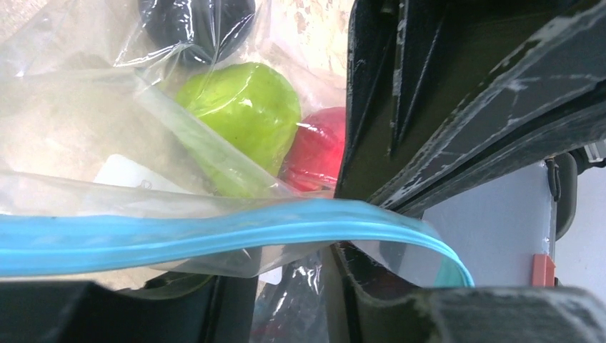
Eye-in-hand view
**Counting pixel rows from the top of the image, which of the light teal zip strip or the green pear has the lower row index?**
the green pear

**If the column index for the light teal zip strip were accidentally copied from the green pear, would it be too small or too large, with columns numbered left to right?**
too small

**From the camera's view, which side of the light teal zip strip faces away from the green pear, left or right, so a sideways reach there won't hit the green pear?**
right

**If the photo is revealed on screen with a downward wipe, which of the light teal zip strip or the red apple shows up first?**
the red apple

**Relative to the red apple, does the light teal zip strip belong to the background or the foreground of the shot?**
the foreground

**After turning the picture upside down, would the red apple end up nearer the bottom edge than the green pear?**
no

